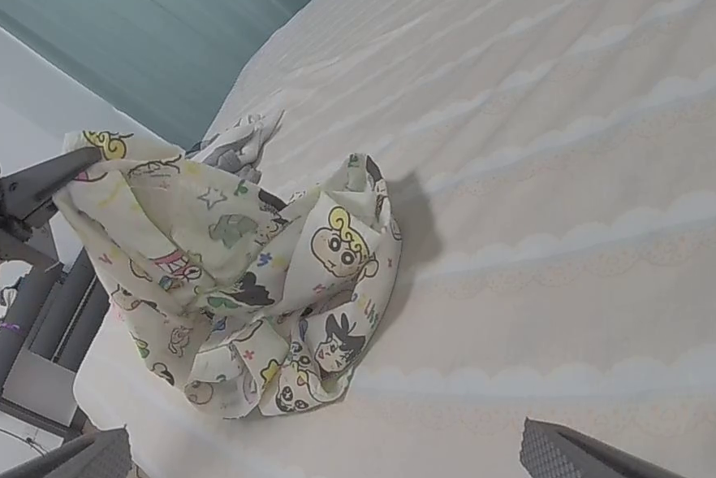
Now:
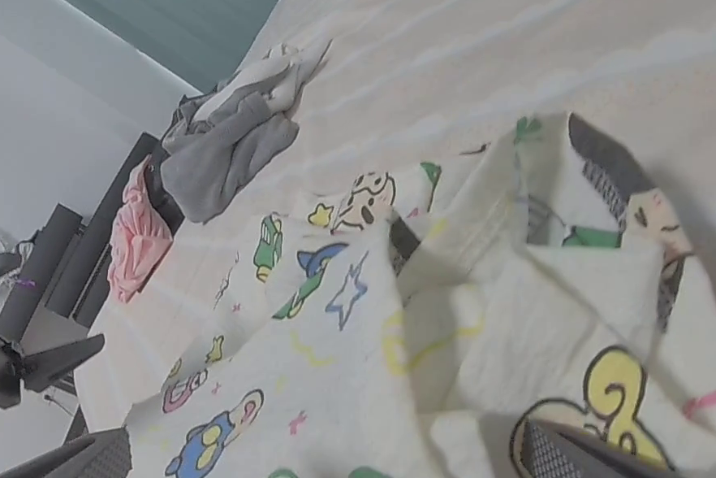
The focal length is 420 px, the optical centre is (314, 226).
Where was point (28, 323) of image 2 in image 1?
[12, 365]
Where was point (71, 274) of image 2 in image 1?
[51, 320]
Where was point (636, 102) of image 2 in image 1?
[410, 147]
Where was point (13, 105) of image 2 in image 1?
out of view
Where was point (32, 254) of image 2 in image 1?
[16, 298]
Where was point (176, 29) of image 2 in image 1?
[150, 90]
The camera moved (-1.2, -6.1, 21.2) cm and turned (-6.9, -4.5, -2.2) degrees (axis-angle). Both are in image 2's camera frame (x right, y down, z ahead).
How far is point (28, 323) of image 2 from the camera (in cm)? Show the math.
In image 1: (12, 365)
Lens distortion: too large to triangulate
Depth by eye ≈ 199.2 cm
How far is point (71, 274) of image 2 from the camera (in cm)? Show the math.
In image 1: (51, 320)
Lens distortion: too large to triangulate
Depth by eye ≈ 214.7 cm
